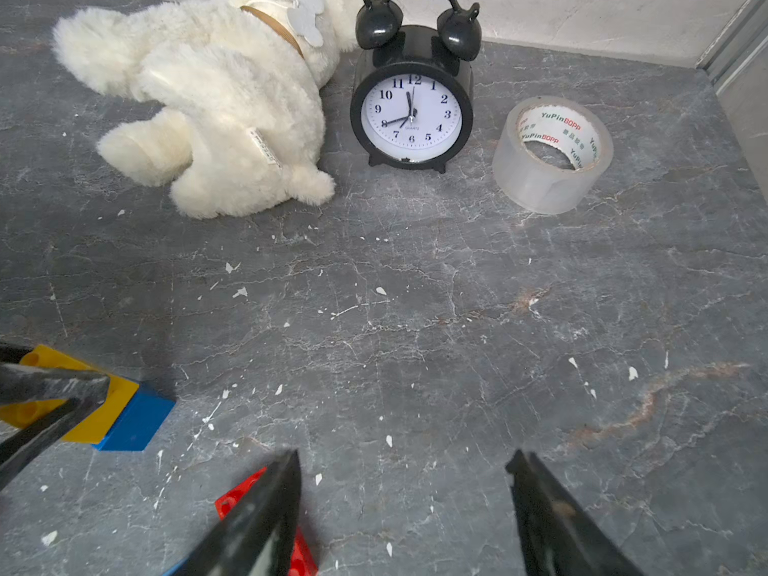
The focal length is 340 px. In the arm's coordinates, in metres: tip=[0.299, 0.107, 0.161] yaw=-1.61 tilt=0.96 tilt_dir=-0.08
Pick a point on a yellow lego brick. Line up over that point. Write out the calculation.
Yellow lego brick: pixel (20, 414)
Going straight down, the gripper lands at: (397, 468)
Gap right in the picture ≈ -0.163 m
Gap up in the picture ≈ 0.017 m
Picture right, in the arm's axes = (cos(yaw), sin(yaw)) = (cos(-1.61), sin(-1.61)) = (-0.039, -0.999)
Picture up, in the arm's axes = (-sin(yaw), cos(yaw)) = (0.999, -0.039)
Move = gap right × picture right + gap up × picture up = -0.163 × (-0.039, -0.999) + 0.017 × (0.999, -0.039) = (0.023, 0.162) m
Target = tip + move = (0.299, 0.107) + (0.023, 0.162) = (0.322, 0.269) m
Distance to move = √(0.023² + 0.162²) = 0.164 m
Lined up before the move (within 0.02 m)? 0.164 ≥ 0.02, so no
